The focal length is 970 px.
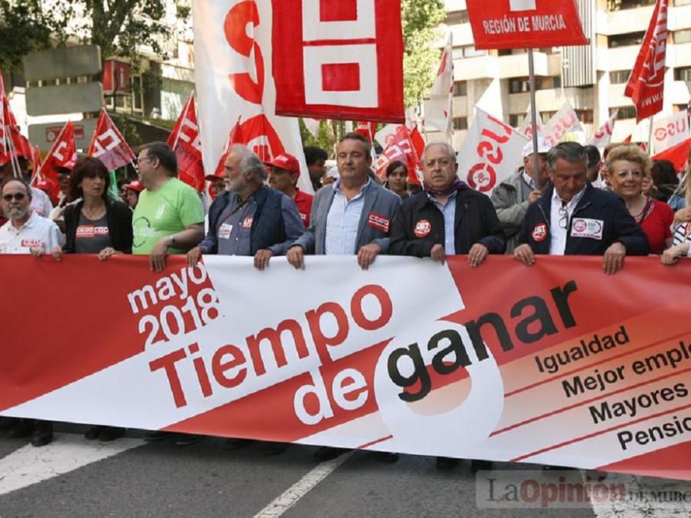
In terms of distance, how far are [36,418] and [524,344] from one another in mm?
3272

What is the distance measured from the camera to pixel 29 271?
654 centimetres

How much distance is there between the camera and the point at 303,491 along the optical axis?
17.2 ft

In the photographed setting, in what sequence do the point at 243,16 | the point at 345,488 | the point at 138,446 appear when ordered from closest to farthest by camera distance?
the point at 345,488 < the point at 138,446 < the point at 243,16

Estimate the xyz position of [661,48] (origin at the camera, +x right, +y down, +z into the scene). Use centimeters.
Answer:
(398, -265, 1224)

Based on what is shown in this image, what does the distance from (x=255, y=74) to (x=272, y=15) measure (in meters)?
1.37

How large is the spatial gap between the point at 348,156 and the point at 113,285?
1.74m

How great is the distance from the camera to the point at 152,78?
29.1 metres

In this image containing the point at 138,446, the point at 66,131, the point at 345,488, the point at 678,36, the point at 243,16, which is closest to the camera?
the point at 345,488

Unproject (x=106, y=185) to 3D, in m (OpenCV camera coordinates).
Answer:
(-1.66, -0.51, 6.71)

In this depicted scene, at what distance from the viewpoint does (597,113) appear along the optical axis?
2255 inches

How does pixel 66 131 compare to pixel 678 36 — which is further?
pixel 678 36

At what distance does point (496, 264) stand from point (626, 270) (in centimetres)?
69

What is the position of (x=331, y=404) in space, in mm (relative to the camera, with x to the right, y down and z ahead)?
(-80, 854, 5687)

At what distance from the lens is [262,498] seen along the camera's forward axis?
5.09 m

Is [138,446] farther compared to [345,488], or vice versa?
[138,446]

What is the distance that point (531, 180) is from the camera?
797 centimetres

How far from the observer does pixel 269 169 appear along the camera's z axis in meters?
7.60

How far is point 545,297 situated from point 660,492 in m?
1.16

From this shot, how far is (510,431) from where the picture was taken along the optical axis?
5308 mm

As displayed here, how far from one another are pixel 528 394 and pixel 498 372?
8.0 inches

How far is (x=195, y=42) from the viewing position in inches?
323
